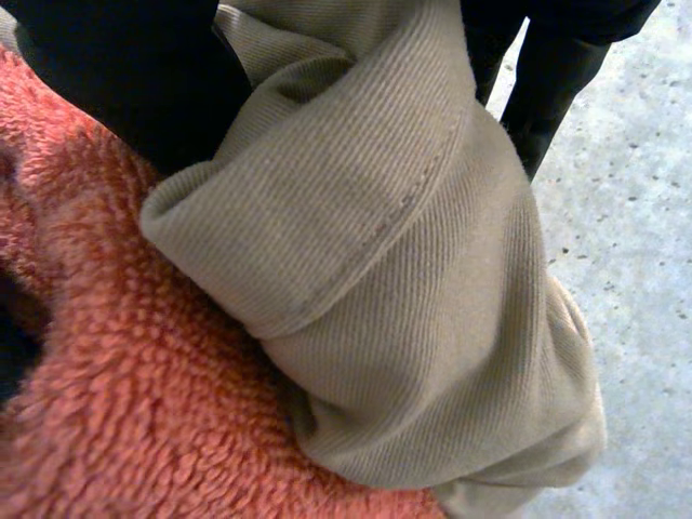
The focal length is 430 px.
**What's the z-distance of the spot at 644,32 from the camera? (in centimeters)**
about 57.6cm

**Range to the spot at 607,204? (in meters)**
about 0.516m

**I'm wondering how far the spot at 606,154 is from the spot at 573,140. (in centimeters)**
about 4.3cm

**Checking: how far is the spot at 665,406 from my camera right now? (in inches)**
about 17.6in

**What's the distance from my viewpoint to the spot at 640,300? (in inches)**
about 18.9in

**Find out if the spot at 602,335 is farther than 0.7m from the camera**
no

